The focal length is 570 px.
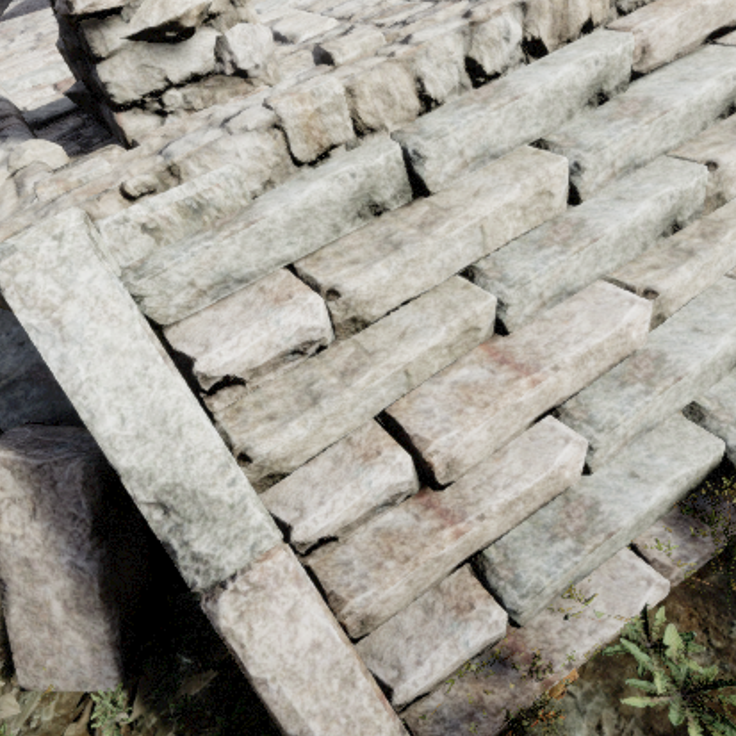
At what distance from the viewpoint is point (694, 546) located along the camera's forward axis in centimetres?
217

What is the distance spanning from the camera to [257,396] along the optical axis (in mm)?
2025

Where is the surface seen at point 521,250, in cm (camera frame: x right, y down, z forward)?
(60, -45, 231)

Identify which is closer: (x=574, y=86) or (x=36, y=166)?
(x=36, y=166)

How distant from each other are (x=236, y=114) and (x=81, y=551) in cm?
172

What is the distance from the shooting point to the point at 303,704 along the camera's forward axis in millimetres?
1648

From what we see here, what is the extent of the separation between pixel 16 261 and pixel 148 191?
0.46m

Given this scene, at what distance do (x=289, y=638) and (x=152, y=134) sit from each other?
1987 mm

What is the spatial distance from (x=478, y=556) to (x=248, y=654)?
92 cm

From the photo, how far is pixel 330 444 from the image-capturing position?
6.59 ft

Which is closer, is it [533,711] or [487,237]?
[533,711]

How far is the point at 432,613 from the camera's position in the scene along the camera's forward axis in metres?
1.97

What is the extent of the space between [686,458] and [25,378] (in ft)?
9.71

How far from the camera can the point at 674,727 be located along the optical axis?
1786 mm

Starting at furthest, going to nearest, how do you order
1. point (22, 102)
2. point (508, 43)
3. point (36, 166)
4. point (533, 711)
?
point (22, 102) → point (508, 43) → point (36, 166) → point (533, 711)

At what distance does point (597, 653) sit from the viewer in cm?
194

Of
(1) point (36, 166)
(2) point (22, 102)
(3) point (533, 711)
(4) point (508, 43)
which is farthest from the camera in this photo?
(2) point (22, 102)

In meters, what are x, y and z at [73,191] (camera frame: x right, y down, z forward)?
(-0.96, -0.56, 1.92)

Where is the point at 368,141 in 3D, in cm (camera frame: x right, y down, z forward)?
(0, -84, 225)

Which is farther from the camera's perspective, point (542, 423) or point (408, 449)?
point (542, 423)

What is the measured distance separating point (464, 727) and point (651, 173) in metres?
2.31

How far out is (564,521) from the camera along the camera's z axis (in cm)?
213

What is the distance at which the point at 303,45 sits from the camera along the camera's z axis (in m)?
3.04
